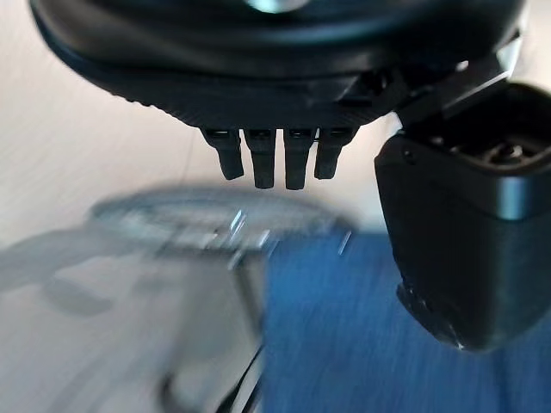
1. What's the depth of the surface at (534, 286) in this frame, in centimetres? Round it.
Looks like 6 centimetres.
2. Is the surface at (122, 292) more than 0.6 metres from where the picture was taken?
No.
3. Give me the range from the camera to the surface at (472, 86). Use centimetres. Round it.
The camera is 6 centimetres from the surface at (472, 86).
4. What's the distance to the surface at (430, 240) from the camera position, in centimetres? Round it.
7 centimetres, roughly.
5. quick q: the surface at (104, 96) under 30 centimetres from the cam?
No.
